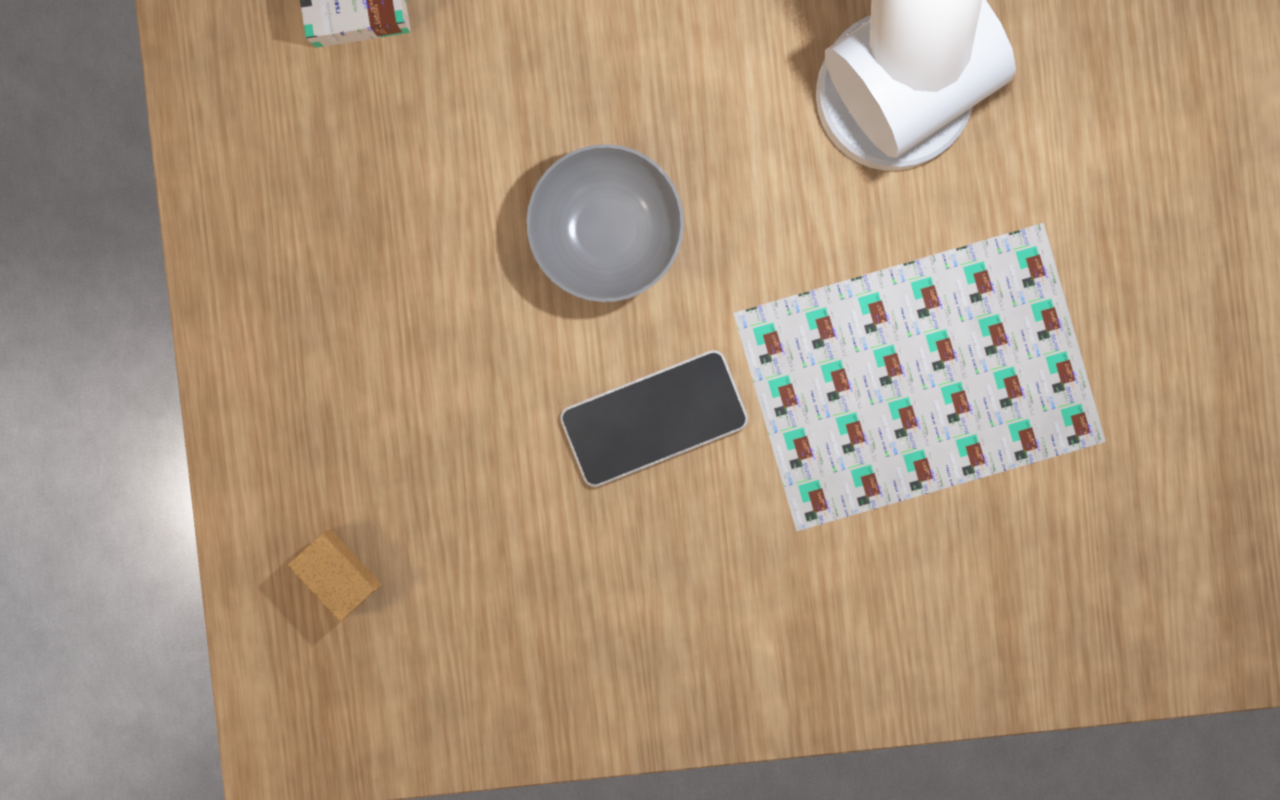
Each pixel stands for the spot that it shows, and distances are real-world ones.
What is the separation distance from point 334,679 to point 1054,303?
2.463 feet

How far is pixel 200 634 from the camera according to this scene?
225.4 cm

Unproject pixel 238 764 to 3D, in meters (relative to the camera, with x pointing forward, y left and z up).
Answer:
(1.321, 0.373, -0.338)

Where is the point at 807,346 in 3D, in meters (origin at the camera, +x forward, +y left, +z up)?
(1.312, -0.154, 0.049)

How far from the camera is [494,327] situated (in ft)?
4.305

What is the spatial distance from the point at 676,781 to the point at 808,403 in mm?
1125

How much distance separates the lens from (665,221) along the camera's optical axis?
128.8 centimetres

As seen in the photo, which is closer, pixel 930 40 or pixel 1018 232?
pixel 930 40

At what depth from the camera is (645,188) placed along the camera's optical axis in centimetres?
129.3

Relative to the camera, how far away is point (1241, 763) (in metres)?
2.257

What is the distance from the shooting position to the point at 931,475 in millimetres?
1314

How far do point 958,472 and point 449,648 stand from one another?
0.498 m

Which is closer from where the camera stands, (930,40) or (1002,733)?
(930,40)

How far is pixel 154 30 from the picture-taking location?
130.7cm

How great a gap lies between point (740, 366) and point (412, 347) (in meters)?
0.303

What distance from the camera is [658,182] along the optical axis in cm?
127.6

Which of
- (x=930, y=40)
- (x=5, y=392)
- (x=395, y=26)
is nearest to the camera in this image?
(x=930, y=40)
